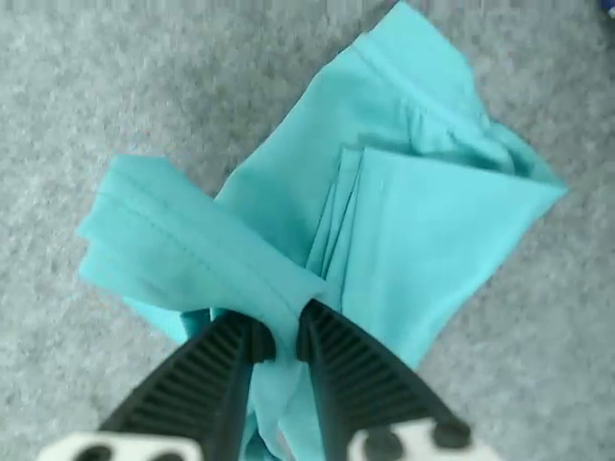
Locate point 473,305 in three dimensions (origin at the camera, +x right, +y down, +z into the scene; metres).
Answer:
(0.085, 0.037, 0.220)

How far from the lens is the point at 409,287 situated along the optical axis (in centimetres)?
19.1

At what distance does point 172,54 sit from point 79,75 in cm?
5.1

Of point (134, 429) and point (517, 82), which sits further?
point (517, 82)

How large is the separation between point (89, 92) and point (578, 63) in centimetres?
24.6

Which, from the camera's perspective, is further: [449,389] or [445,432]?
[449,389]

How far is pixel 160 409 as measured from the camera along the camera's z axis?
0.085m

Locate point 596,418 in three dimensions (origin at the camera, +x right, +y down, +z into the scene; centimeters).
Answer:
(14.7, 9.4, 21.8)

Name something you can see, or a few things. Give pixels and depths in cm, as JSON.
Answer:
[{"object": "teal shirt", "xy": [424, 221], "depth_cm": 18.9}]

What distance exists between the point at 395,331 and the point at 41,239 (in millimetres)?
191

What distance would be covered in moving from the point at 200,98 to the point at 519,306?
194 millimetres

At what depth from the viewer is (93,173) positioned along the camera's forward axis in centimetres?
23.1

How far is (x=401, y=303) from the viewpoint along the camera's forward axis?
0.631 ft

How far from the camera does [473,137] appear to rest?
0.189m

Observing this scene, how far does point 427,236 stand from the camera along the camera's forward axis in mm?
189

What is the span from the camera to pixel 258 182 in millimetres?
195

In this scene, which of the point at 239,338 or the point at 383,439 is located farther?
the point at 239,338

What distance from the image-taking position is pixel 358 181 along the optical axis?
0.635 ft
